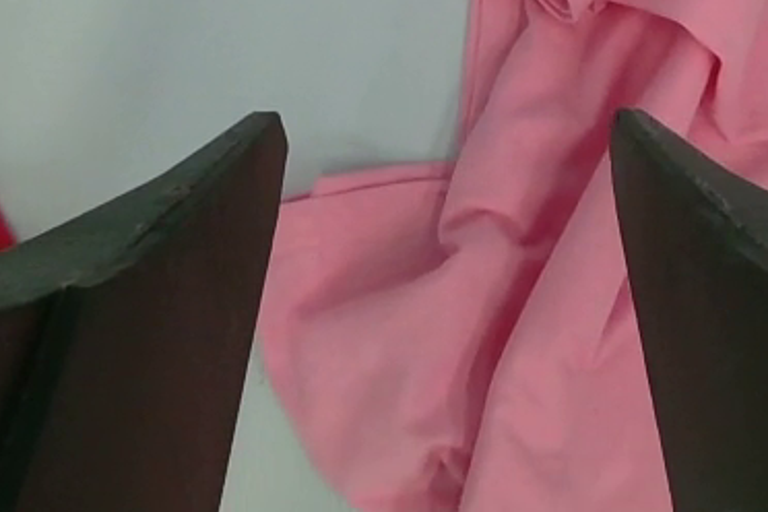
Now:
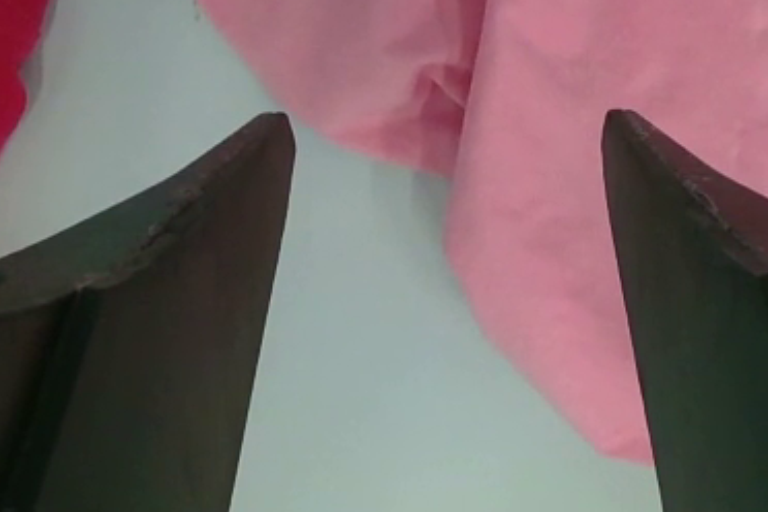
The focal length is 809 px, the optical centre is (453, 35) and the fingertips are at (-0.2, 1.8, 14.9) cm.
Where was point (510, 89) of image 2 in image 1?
[500, 474]
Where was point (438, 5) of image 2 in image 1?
[450, 397]
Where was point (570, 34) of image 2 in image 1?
[551, 431]
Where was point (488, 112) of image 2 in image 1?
[481, 493]
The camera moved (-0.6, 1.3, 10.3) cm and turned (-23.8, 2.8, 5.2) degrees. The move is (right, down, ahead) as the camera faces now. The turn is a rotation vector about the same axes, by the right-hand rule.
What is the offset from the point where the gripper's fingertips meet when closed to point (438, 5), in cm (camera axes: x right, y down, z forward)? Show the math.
In image 1: (450, 397)
Lens distortion: small, but the shift is too small to rely on once the turn is undone
Depth by eye ≈ 25.7 cm
Right of the camera = (x - centre x) * depth / focal length = (438 - 453) * 25.7 / 809 = -0.5 cm
Down from the camera = (y - centre y) * depth / focal length = (5 - 35) * 25.7 / 809 = -1.0 cm
From the fingertips = (right, down, depth) - fingertips = (-0.5, -1.0, 25.7) - (-0.2, 1.8, 14.9) = (-0.3, -2.8, 10.8) cm
If I closed now, would that point be between the fingertips? no
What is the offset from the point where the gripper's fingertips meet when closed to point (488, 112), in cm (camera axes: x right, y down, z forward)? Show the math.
In image 1: (481, 493)
Lens distortion: small, but the shift is too small to rely on once the turn is undone
Depth by eye ≈ 25.7 cm
Right of the camera = (x - centre x) * depth / focal length = (488 - 453) * 25.7 / 809 = 1.1 cm
Down from the camera = (y - centre y) * depth / focal length = (112 - 35) * 25.7 / 809 = 2.4 cm
From the fingertips = (right, down, depth) - fingertips = (1.1, 2.4, 25.7) - (-0.2, 1.8, 14.9) = (1.3, 0.6, 10.8) cm
If I closed now, would that point be between the fingertips? no
